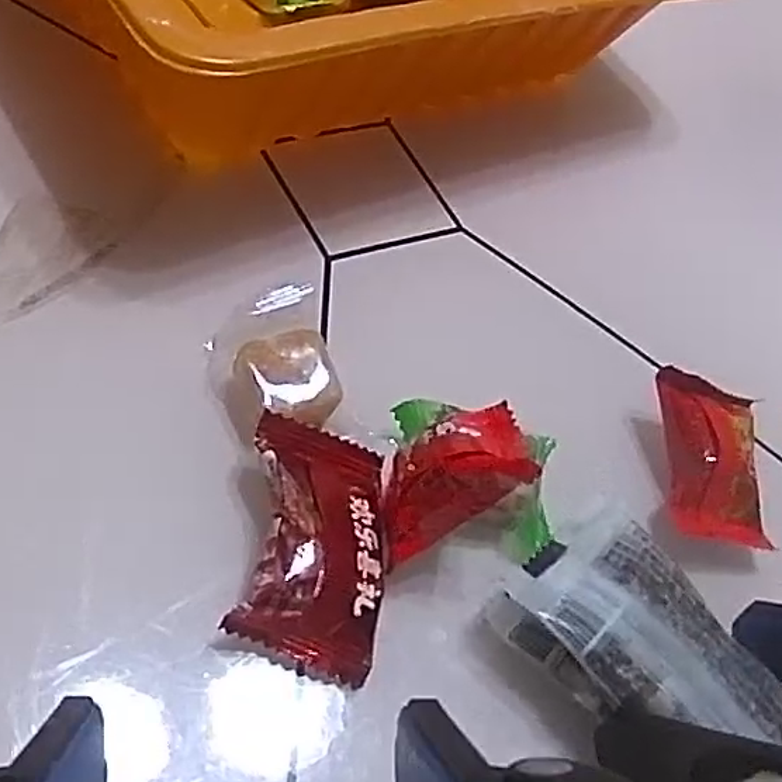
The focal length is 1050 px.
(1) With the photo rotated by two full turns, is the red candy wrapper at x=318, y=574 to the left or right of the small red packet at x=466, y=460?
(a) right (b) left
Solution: (b)
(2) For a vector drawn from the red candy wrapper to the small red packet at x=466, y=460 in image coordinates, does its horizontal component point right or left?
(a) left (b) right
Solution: (b)
